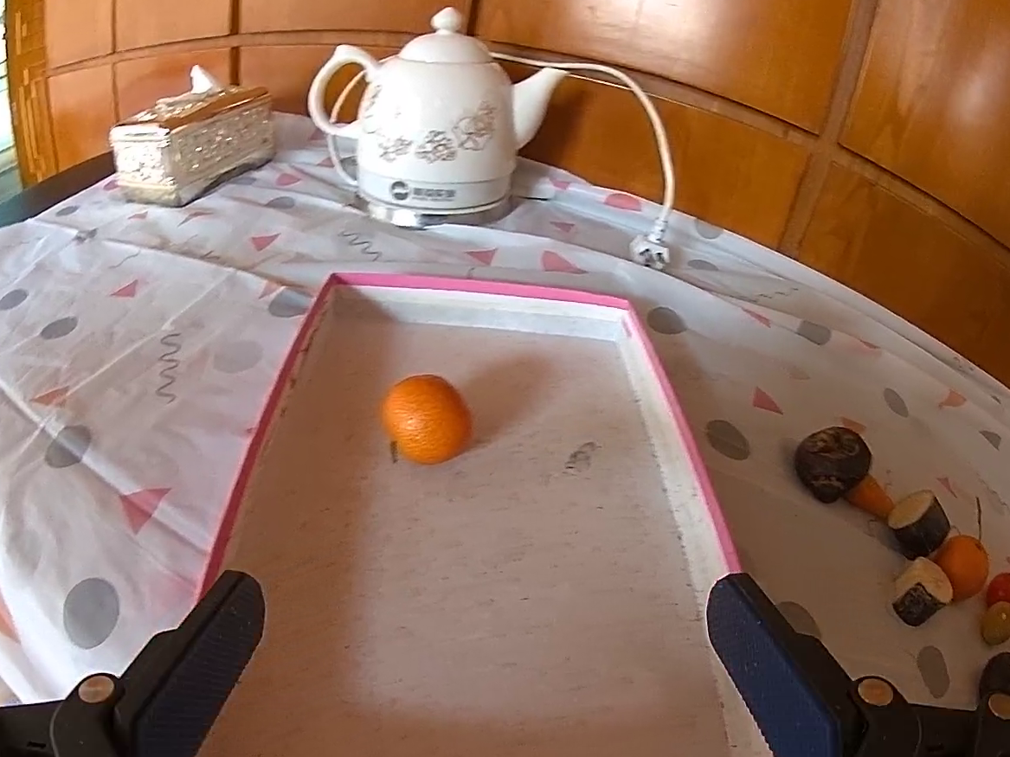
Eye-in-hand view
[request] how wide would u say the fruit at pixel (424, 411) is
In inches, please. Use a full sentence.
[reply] A grasp on the fruit at pixel (424, 411) requires a jaw opening of about 1.3 inches.
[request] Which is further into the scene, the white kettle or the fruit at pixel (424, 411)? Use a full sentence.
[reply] Of the white kettle and the fruit at pixel (424, 411), the more distant from the viewpoint is the white kettle.
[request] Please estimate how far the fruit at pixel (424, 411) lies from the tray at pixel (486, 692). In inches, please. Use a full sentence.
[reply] distance from the fruit at pixel (424, 411) to the tray at pixel (486, 692) is roughly 4.4 inches
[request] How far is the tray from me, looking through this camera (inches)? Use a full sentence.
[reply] From the viewpoint of this photo, the tray is 6.4 inches away.
